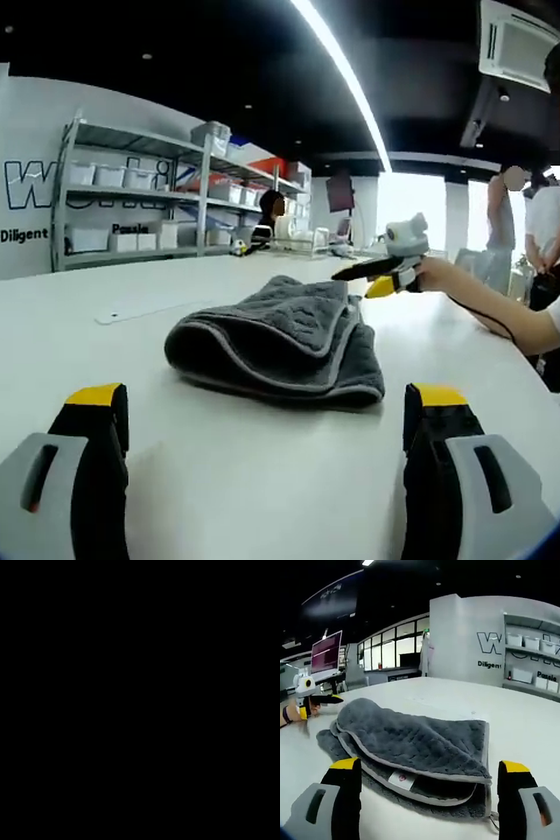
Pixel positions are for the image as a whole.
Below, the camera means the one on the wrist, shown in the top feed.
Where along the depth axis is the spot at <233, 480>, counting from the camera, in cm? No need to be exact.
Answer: approx. 10 centimetres
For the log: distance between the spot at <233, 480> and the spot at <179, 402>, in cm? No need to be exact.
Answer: approx. 9 centimetres
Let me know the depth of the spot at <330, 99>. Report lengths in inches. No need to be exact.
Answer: approx. 115 inches
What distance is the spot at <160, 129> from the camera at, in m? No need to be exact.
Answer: approx. 2.50 metres
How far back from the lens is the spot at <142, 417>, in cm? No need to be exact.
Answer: approx. 14 centimetres
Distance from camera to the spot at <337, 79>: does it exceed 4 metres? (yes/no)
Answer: no
